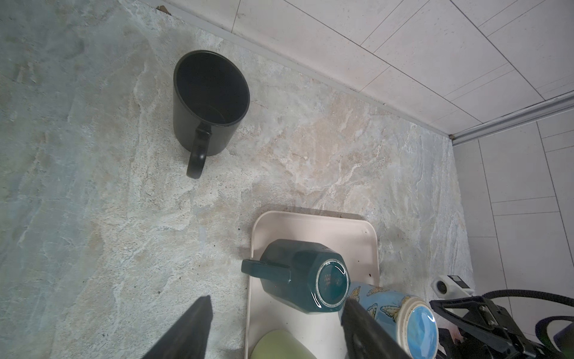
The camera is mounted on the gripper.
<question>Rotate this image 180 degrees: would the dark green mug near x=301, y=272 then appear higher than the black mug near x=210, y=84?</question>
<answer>Yes.</answer>
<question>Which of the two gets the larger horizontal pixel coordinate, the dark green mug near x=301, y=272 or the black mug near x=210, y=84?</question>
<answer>The dark green mug.</answer>
